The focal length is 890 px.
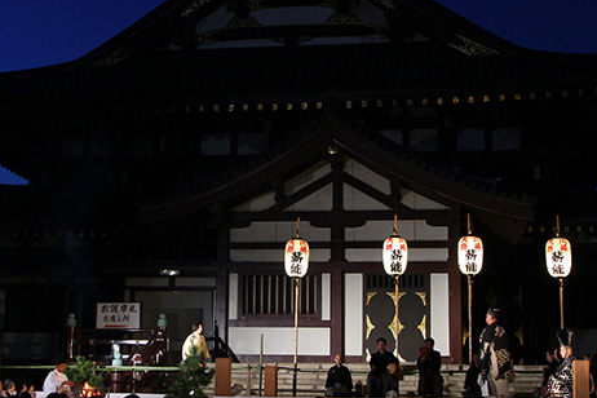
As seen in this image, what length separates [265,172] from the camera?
18.9 metres

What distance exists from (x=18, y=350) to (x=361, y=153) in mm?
10057

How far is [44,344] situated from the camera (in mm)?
21732

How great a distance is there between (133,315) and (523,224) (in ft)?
30.3

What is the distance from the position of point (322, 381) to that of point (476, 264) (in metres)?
3.97

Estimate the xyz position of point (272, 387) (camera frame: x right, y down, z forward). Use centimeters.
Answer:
(-47, 333, 1562)

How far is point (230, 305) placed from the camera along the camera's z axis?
1996cm

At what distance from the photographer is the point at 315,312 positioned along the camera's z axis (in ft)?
64.2

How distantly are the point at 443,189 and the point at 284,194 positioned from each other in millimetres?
3598

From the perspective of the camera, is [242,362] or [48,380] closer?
[48,380]

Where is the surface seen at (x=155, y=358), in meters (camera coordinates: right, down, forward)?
(-3.14, 3.52, 19.33)

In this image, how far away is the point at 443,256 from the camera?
19344 millimetres

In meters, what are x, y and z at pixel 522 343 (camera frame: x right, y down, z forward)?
(5.37, 3.46, 21.43)

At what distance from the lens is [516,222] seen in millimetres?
18295

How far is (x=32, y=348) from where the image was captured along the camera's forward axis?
71.6 ft

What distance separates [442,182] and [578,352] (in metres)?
6.24

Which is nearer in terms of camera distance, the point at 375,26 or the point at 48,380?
the point at 48,380

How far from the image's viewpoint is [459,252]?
18.4 m

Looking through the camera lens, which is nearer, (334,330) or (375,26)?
(334,330)

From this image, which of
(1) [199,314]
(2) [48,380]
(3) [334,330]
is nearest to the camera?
(2) [48,380]

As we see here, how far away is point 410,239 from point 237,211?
3.94 meters

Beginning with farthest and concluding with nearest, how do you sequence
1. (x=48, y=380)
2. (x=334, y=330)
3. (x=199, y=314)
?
(x=199, y=314) → (x=334, y=330) → (x=48, y=380)

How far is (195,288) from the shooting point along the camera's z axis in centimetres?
2264
